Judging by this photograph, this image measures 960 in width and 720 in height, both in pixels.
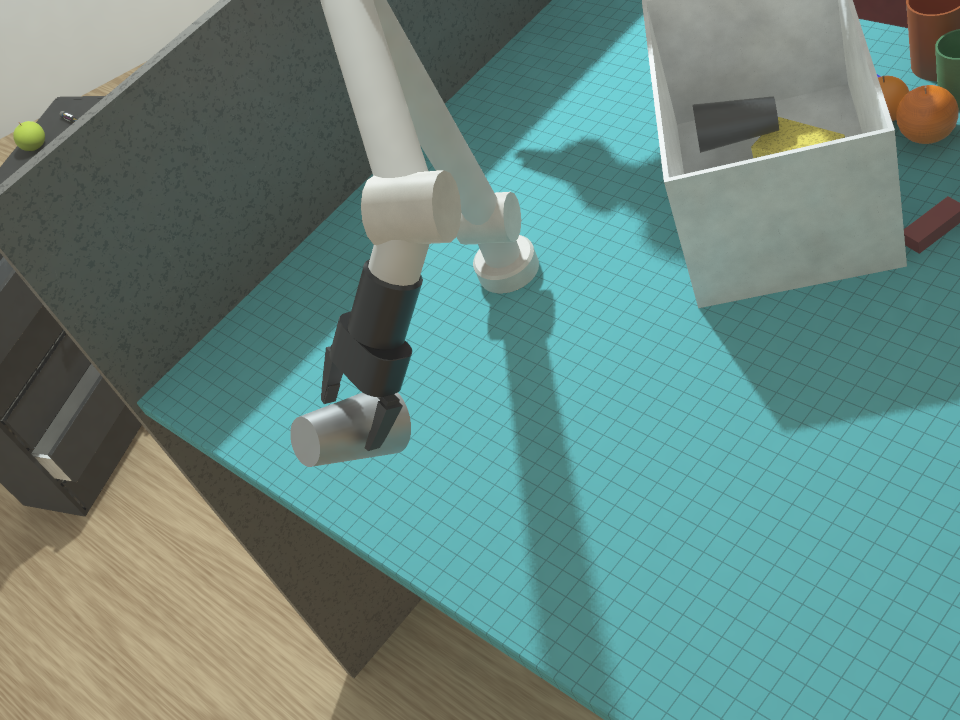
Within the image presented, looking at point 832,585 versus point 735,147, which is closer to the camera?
point 832,585

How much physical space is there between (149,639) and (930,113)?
189.1 cm

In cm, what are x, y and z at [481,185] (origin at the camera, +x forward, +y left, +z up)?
(161.1, -0.2, 22.5)

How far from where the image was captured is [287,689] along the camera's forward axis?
2.475 meters

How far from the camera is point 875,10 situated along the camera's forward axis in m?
2.292

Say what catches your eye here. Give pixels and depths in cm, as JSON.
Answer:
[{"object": "block", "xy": [932, 225], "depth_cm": 155.3}]

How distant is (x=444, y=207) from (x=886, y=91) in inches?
31.83

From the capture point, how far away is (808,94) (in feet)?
5.936

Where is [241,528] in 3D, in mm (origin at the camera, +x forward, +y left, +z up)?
(2078, 396, -280)

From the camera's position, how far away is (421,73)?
4.736ft

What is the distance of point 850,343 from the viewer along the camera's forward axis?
4.921 ft

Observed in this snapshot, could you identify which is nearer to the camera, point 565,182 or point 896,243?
point 896,243

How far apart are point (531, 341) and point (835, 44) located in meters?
0.603

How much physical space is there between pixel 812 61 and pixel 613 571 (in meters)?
0.822

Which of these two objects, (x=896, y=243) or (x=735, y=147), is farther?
(x=735, y=147)

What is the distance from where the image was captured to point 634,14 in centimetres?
207.8

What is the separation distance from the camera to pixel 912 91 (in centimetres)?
165.1

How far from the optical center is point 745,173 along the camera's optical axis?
4.738ft
